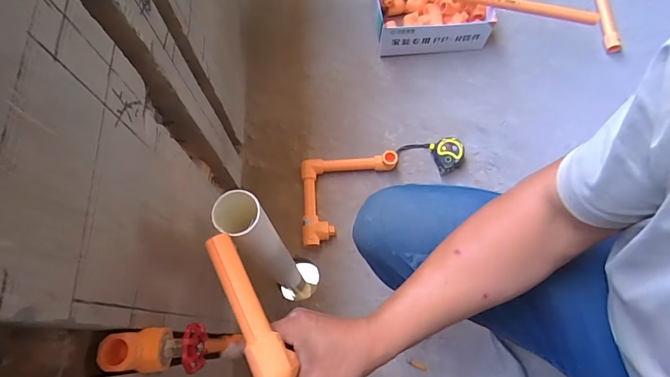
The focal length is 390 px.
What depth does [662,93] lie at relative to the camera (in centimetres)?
26.2

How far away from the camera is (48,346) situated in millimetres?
330

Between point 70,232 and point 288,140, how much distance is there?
63.9cm

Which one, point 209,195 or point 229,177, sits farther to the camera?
point 229,177

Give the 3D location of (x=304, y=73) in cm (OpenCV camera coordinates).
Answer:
(-7.8, -29.7, 102.0)

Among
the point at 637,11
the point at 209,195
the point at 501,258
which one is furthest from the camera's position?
the point at 637,11

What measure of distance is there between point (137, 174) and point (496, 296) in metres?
0.393

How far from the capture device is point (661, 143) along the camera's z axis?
25.8 centimetres

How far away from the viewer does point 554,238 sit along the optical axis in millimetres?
383

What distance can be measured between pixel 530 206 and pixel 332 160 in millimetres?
562

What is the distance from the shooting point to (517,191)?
0.400m

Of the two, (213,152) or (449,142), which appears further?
(449,142)

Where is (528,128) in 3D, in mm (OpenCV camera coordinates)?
(472, -146, 961)

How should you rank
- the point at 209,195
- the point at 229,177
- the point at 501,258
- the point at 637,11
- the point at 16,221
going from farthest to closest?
1. the point at 637,11
2. the point at 229,177
3. the point at 209,195
4. the point at 501,258
5. the point at 16,221

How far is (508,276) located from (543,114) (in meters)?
0.730

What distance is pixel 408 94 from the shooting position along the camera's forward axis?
994 millimetres

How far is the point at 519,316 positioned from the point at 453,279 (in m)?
0.196

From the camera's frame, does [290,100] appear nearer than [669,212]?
No

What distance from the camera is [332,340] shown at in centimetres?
38.7

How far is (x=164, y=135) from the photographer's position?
0.497 metres

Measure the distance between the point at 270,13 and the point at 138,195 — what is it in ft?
2.555

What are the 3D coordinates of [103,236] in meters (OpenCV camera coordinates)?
(-0.209, 0.043, 0.355)

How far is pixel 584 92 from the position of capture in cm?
99.8
